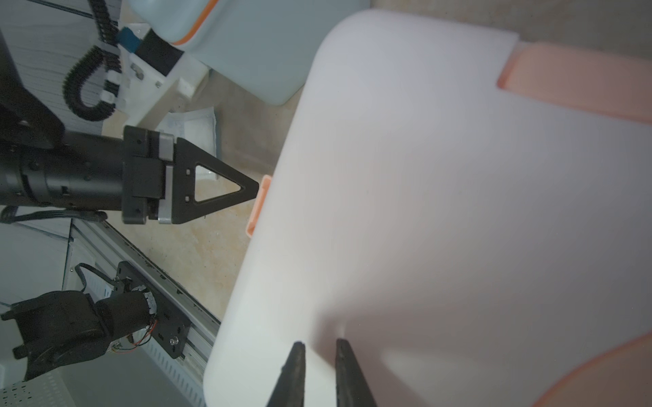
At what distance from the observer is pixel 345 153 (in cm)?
9.5

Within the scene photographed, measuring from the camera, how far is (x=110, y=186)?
16.5 cm

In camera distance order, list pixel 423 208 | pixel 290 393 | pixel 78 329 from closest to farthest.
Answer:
pixel 290 393, pixel 423 208, pixel 78 329

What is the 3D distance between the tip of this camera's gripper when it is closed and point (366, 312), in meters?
0.022

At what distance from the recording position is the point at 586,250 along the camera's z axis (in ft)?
0.227

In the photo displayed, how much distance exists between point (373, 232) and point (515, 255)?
47 mm

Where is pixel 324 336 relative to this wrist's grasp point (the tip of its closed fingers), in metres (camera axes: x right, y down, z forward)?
(0.000, -0.001, 0.003)

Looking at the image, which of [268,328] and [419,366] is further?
[268,328]

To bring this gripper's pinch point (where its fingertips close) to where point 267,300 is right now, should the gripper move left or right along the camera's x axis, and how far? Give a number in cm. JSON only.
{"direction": "left", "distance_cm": 2.7}

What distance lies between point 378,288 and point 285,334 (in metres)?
0.049

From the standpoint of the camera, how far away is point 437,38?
0.272ft

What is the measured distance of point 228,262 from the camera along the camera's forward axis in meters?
0.335

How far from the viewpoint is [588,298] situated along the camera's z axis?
0.070m

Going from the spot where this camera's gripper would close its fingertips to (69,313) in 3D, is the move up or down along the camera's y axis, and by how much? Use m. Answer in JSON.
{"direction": "down", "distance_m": 0.072}

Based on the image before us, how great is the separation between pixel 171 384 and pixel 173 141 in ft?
1.380

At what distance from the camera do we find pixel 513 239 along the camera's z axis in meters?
0.076

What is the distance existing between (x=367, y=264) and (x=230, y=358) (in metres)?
0.085

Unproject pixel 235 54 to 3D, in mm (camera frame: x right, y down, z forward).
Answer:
(-72, -123, 189)

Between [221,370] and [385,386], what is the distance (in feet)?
0.274

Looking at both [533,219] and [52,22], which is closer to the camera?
[533,219]

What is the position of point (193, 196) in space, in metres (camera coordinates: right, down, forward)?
(-0.107, -0.013, 0.189)

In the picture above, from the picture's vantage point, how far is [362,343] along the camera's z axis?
0.302ft

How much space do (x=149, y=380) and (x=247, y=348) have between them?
0.479m

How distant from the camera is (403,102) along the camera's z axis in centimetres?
8.6

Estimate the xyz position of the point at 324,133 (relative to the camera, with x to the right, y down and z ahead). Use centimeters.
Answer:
(0.1, -3.2, 9.9)

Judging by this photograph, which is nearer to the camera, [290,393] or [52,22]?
[290,393]

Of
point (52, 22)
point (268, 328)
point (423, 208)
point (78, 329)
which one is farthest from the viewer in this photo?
point (52, 22)
